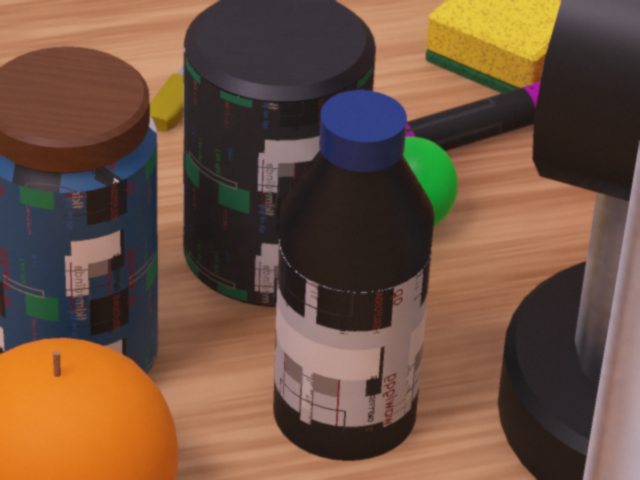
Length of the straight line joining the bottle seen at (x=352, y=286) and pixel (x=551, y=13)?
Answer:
286 millimetres
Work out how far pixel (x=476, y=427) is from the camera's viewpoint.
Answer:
904 millimetres
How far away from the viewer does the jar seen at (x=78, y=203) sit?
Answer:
834 millimetres
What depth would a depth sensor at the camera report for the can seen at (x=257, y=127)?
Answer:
890 millimetres
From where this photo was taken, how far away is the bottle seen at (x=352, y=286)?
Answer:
832 millimetres
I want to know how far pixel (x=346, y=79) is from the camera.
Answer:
891 millimetres
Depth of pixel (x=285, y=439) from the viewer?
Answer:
895 millimetres
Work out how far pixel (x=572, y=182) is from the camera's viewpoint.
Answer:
815 millimetres
